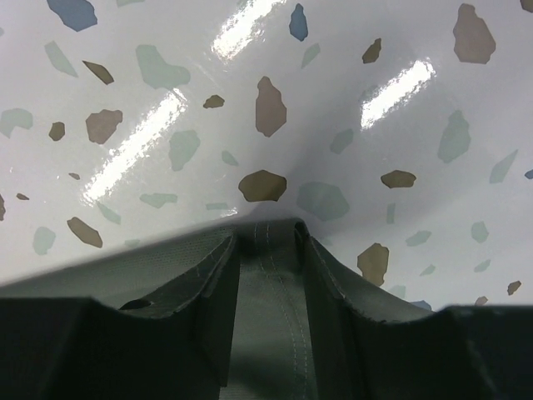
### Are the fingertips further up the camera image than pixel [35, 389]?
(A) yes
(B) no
(A) yes

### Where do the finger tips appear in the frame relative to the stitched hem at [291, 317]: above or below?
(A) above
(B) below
(A) above

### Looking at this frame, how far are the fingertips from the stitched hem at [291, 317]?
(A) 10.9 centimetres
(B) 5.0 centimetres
(B) 5.0 centimetres

